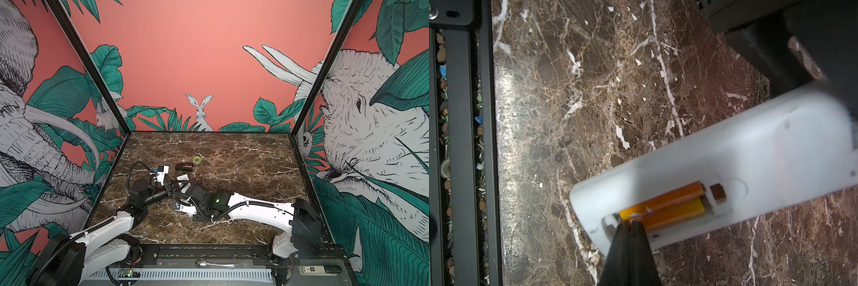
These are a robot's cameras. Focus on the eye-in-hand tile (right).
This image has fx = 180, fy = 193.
Query: For alignment with the remote located at (x=721, y=157), is a left correction of the hand required?
1: No
2: Yes
Result: 1
Query: From the end effector's own viewpoint, up or down to point at the remote located at (x=721, y=157)?
1: down
2: up
Result: 2
